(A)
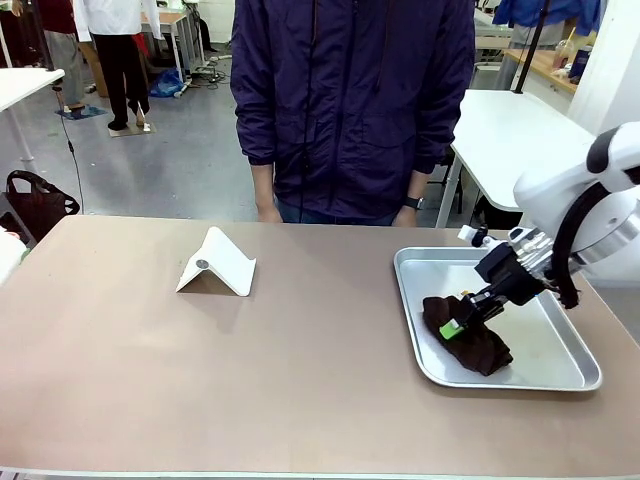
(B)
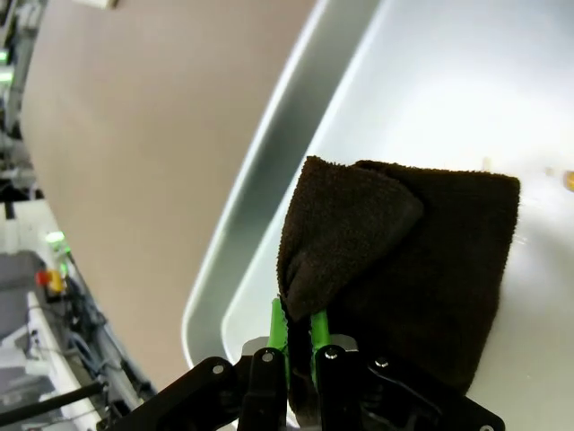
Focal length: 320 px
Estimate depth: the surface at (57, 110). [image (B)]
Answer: 39.8 cm
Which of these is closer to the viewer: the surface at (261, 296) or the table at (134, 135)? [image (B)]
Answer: the surface at (261, 296)
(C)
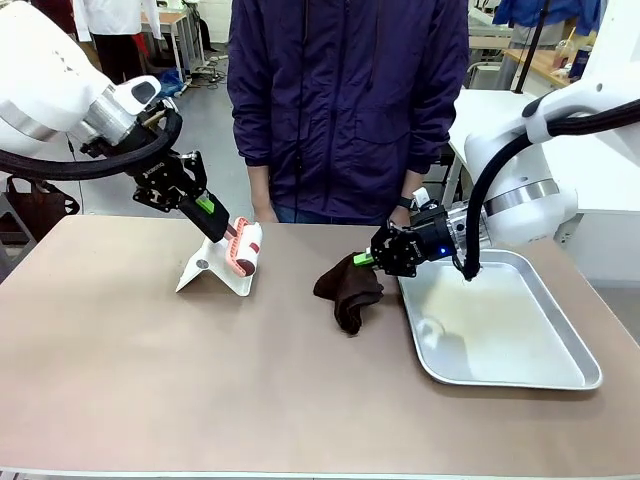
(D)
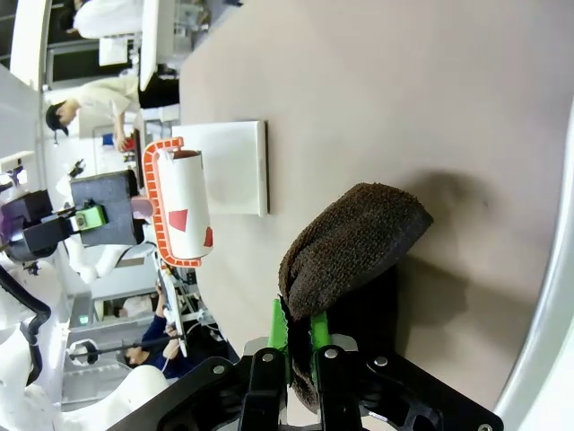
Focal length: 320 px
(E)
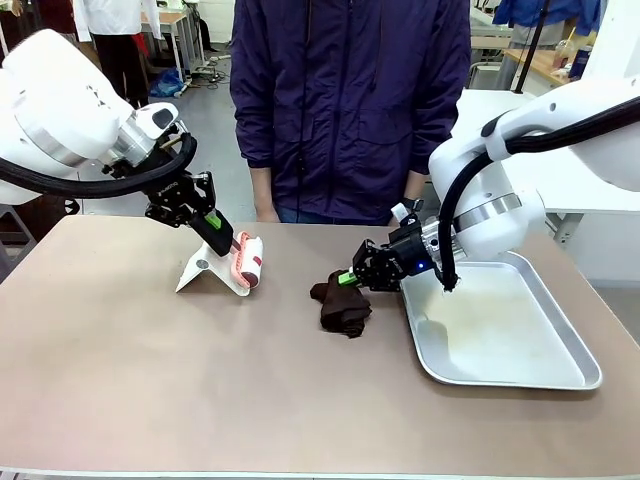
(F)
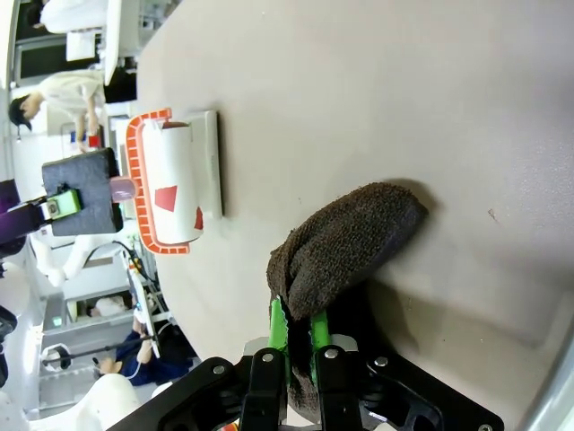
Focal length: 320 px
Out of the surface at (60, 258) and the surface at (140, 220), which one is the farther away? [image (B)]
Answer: the surface at (60, 258)
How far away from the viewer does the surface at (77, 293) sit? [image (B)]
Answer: 70.0 cm
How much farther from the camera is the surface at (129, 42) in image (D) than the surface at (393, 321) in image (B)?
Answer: 360.7 cm
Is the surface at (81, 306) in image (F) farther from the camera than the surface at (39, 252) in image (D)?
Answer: yes
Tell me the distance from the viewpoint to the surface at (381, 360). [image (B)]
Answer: 9.2 cm
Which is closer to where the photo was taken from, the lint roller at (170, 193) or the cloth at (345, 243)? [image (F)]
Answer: the cloth
